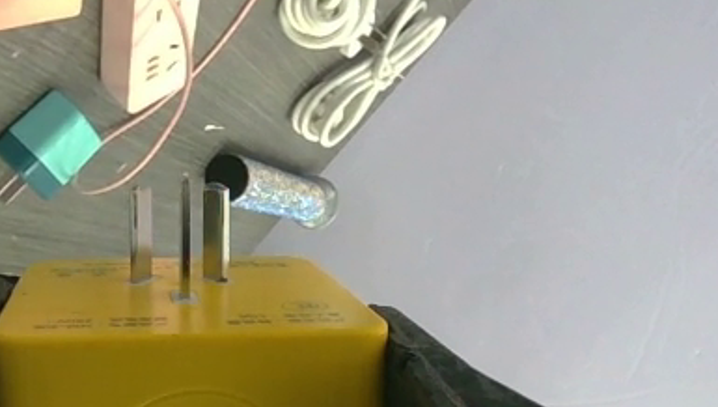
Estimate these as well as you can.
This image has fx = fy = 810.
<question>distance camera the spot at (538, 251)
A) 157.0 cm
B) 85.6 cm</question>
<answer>B</answer>
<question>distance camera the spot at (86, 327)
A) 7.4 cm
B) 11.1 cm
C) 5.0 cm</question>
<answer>B</answer>
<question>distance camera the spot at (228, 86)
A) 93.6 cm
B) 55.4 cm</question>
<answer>B</answer>
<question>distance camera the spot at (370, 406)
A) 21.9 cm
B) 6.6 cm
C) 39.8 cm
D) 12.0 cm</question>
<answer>D</answer>
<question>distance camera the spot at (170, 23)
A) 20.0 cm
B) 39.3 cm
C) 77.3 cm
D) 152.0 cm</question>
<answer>B</answer>
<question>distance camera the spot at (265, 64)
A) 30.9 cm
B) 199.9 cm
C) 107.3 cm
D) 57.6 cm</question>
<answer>D</answer>
